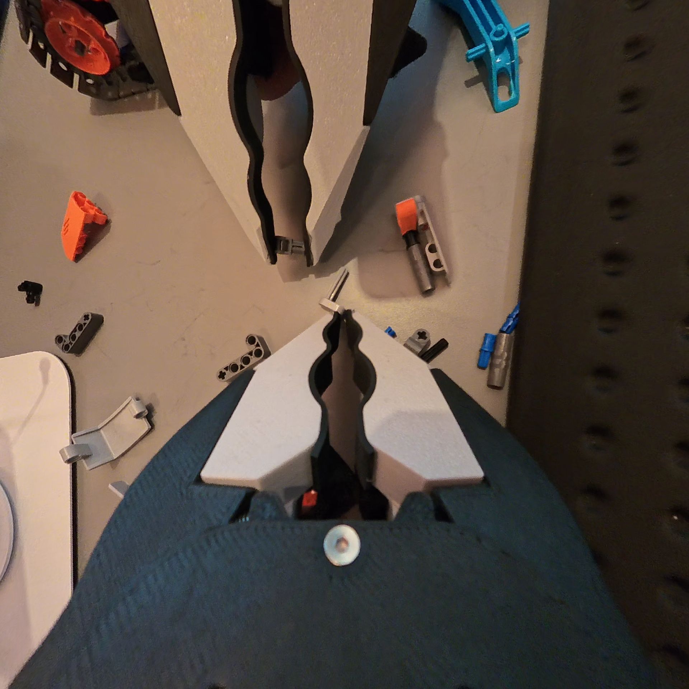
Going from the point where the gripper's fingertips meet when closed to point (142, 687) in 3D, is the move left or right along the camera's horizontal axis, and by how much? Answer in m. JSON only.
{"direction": "left", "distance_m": 0.025}

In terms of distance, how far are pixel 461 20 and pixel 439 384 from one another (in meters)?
0.199

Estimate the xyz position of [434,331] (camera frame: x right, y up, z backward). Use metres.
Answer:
(0.045, 0.006, -0.143)

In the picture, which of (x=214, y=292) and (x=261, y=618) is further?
(x=214, y=292)

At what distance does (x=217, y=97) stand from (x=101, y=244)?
15.7 centimetres

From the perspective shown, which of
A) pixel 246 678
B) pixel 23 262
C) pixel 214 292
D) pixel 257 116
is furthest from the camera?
pixel 23 262

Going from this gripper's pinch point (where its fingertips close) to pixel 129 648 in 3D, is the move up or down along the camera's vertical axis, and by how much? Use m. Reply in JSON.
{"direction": "down", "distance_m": 0.056}

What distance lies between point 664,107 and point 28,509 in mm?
383

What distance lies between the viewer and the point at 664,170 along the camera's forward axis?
0.349 ft

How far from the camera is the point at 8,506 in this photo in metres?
0.183

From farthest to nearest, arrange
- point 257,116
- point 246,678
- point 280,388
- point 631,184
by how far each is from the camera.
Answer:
point 257,116 → point 631,184 → point 280,388 → point 246,678

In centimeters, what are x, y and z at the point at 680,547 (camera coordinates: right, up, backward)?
(10.9, -6.6, -9.4)

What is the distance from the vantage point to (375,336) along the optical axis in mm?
112

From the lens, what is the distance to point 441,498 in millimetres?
60

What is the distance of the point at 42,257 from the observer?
20.6cm

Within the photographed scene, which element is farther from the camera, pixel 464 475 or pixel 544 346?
pixel 544 346

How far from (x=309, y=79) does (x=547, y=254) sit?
0.364 feet

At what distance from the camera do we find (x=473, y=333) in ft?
0.456

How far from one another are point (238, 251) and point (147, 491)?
0.142 metres

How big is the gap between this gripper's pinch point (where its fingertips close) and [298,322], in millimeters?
27

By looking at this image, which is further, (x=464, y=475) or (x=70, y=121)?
(x=70, y=121)

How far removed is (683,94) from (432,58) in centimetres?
11.1

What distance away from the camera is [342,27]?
87 mm

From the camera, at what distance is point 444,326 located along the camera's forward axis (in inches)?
5.61

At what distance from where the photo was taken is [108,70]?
194 millimetres

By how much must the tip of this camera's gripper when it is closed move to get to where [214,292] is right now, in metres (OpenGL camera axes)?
(-0.078, 0.016, -0.021)

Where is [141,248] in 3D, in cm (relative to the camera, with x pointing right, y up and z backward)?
(-13.2, 6.2, -18.8)
